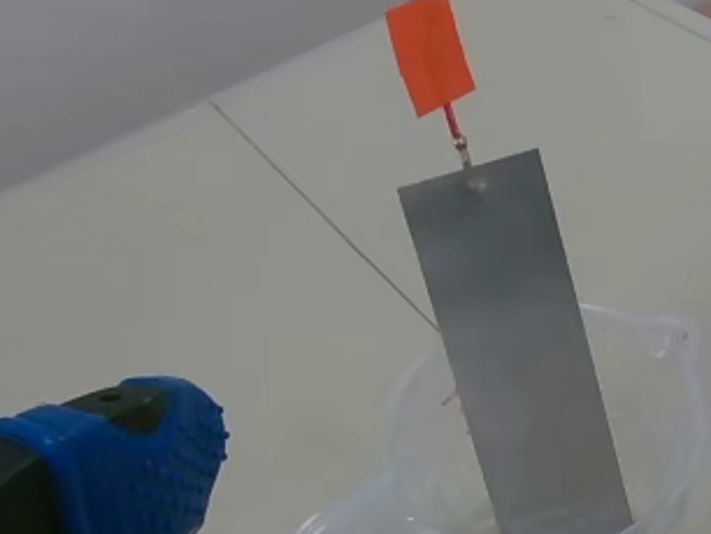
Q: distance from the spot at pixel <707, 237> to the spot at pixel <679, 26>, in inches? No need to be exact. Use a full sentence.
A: distance from the spot at pixel <707, 237> to the spot at pixel <679, 26> is roughly 8 inches
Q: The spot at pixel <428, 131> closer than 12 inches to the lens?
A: No
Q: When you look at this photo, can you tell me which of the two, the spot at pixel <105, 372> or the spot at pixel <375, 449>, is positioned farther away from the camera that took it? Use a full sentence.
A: Between the spot at pixel <375, 449> and the spot at pixel <105, 372>, the one that lies farther from the camera is the spot at pixel <105, 372>.
